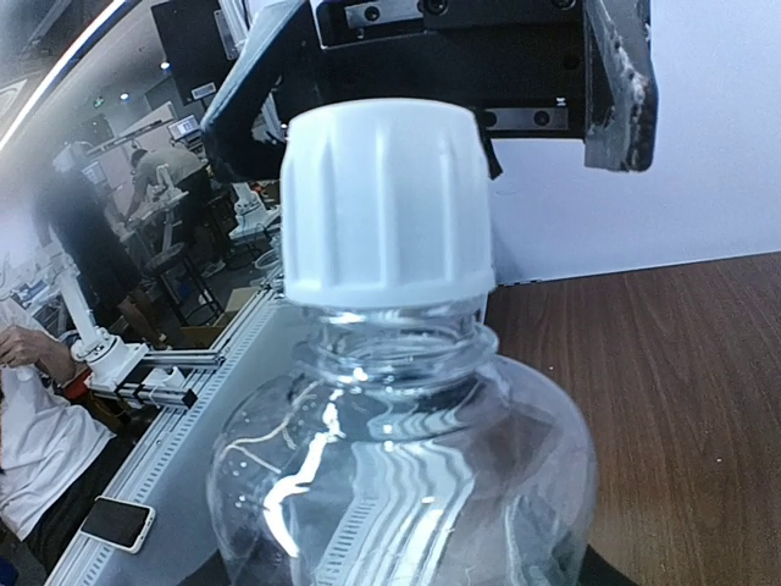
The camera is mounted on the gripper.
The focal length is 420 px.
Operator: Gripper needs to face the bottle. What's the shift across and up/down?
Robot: 0.007 meters to the left, then 0.038 meters up
